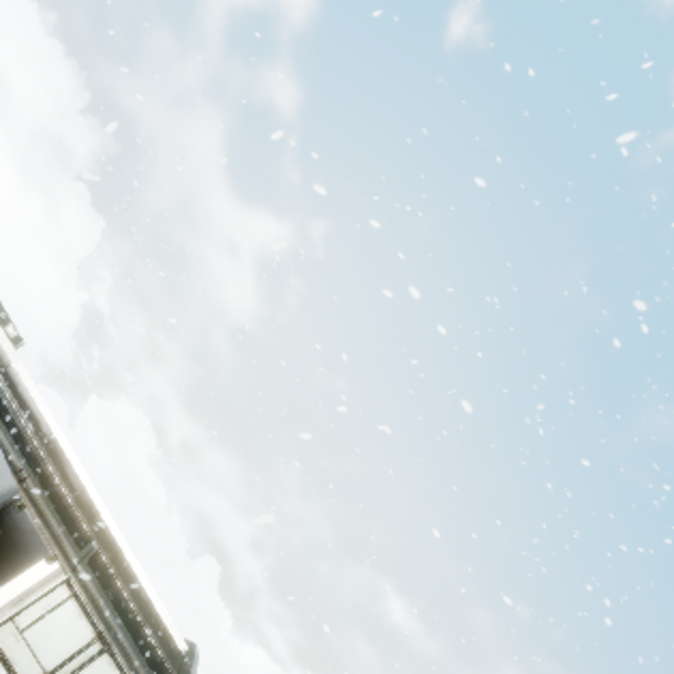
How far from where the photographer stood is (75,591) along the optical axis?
10024 mm

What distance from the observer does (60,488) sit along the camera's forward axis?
38.3ft

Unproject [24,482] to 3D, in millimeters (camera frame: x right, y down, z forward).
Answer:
(-5167, 2394, 10317)

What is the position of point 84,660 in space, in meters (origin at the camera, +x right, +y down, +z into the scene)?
(-4.04, 5.17, 9.89)

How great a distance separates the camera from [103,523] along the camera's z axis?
13.2 metres

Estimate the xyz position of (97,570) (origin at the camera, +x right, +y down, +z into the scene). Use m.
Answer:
(-5.77, 5.60, 15.12)

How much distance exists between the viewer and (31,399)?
12818mm

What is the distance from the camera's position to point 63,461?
42.1 ft

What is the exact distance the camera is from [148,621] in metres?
12.9

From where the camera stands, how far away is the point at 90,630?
33.0ft

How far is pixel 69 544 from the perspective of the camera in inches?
420

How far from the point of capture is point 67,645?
9783 mm
